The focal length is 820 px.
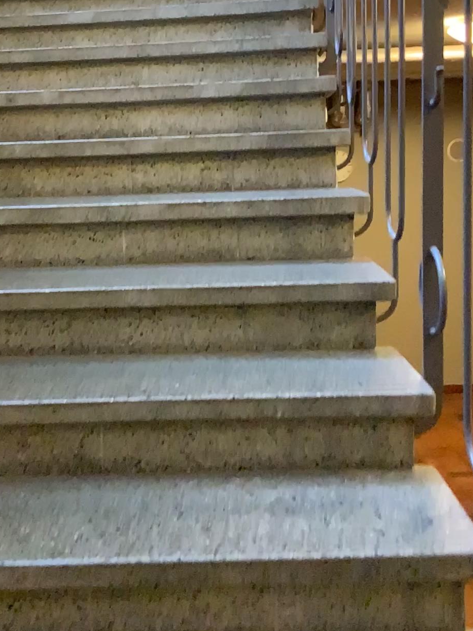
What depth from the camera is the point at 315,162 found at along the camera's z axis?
236cm

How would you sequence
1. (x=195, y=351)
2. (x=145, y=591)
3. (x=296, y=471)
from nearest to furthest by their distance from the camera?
(x=145, y=591), (x=296, y=471), (x=195, y=351)

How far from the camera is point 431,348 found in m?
1.68

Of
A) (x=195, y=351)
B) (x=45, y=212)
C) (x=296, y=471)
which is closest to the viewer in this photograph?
(x=296, y=471)

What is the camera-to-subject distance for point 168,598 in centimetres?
139

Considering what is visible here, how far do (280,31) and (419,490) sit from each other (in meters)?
2.04

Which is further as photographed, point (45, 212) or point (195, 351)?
point (45, 212)

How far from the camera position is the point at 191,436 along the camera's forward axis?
1644 mm

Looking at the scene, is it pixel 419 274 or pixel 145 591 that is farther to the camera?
pixel 419 274

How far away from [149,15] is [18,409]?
2.13m

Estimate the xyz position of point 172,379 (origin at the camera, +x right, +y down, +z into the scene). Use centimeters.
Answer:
(-13, 13, 172)

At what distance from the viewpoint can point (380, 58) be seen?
196 cm

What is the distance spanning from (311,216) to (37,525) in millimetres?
1088

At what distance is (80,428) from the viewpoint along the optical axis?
1634 mm

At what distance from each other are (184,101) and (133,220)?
0.66 meters

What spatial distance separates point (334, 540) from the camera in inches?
54.8

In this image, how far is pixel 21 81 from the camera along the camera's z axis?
2767 mm

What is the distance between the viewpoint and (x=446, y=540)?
1.40 metres

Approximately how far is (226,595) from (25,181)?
4.79ft

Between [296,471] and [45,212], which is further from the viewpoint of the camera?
[45,212]

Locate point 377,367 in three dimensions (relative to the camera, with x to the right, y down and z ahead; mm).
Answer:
(291, 106, 1751)

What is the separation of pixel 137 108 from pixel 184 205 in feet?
2.07

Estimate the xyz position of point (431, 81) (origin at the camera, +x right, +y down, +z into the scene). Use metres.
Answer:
(0.38, -0.45, 1.58)
